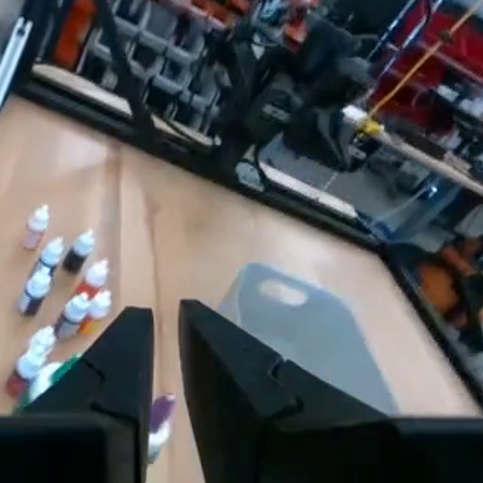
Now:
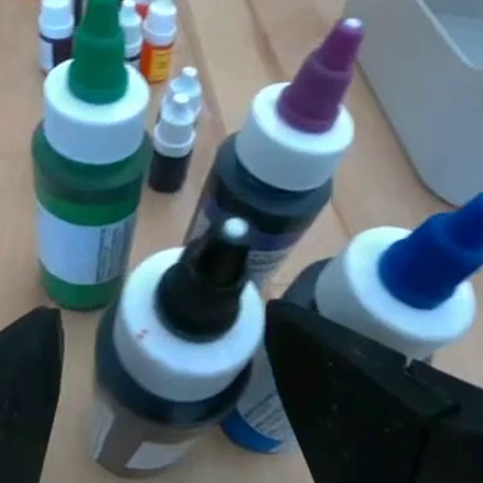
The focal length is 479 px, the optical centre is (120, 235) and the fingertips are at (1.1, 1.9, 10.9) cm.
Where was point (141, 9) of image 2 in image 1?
[89, 291]
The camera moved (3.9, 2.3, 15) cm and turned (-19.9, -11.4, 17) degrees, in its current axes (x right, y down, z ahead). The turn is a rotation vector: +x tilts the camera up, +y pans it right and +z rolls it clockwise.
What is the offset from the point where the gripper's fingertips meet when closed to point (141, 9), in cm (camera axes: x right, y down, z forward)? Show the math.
Match in image 1: (89, 291)
Lens distortion: small
Corrected for the turn = (89, 291) rotated by (19.9, 11.4, -17) degrees = (178, 116)
Parallax in y = 116 - 9 = 107 px
Pixels from centre = 116 - 235 = -119 px
Depth = (focal length · move down - pixels from centre · move ahead) / parallax = (479 · 2.3 - (-119) · 15) / 107 = (1101.7 - (-1785)) / 107 = 2886.7 / 107 = 27.0 cm
Right of the camera = (x - centre x) · depth / focal length = (141 - 120) · 27.0 / 479 = 1.2 cm
Down from the camera = (y - centre y) · depth / focal length = (9 - 235) · 27.0 / 479 = -12.7 cm
Offset = (right, down, depth) - fingertips = (1.2, -12.7, 27.0) - (1.1, 1.9, 10.9) = (0.1, -14.6, 16.1) cm
Would the fingertips close on that exact spot? no
